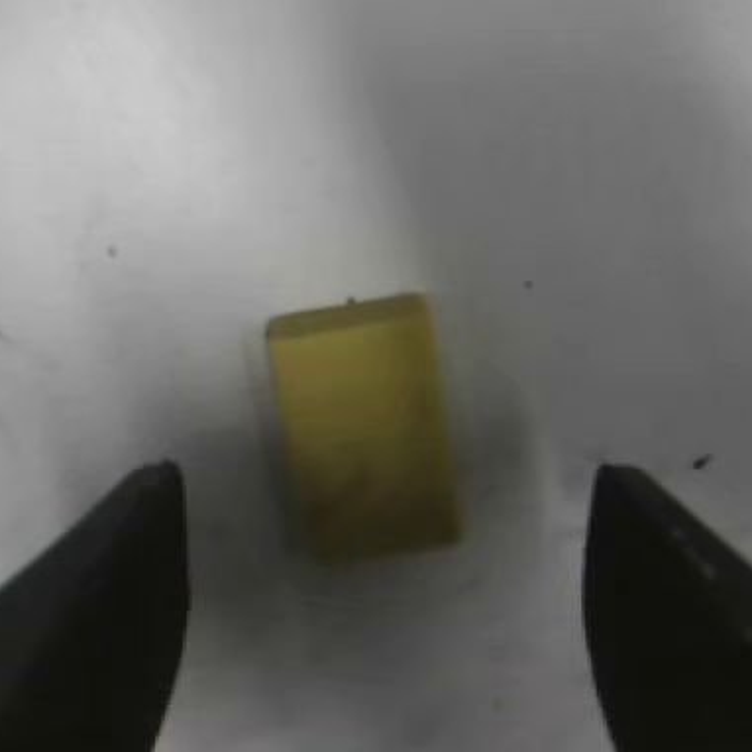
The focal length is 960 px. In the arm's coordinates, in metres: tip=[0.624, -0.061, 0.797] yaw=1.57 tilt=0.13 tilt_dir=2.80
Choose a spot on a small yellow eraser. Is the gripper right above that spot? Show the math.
Small yellow eraser: at (360, 423)
Where the gripper would land: (375, 475)
Error right in the image: about -0.002 m
Error up in the image: about 0.008 m
Image right, in the arm's axes = (cos(yaw), sin(yaw)) = (cos(1.57), sin(1.57)) = (0.001, 1.000)
Image up, in the arm's axes = (-sin(yaw), cos(yaw)) = (-1.000, 0.001)
Move = error right * image right + error up * image up = -0.002 * (0.001, 1.000) + 0.008 * (-1.000, 0.001) = (-0.008, -0.002) m
Goal = tip + move = (0.624, -0.061) + (-0.008, -0.002) = (0.616, -0.063) m
Distance to move = sqrt((-0.008)^2 + (-0.002)^2) = 0.008 m
Lined up (within 0.02 m)? 0.008 < 0.02, so yes
